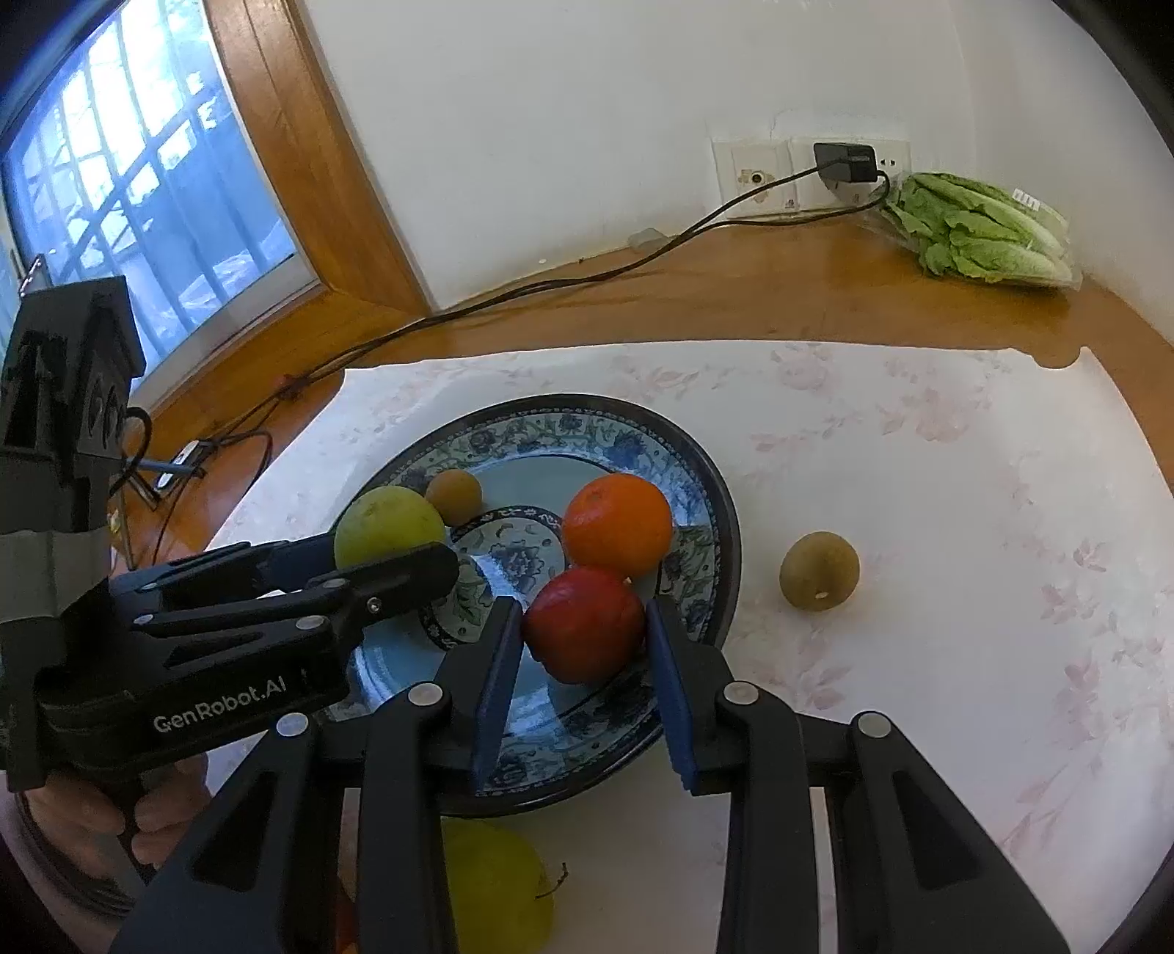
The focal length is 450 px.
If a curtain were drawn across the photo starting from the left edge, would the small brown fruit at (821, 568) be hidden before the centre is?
no
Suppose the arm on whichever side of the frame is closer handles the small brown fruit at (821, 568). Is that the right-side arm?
yes
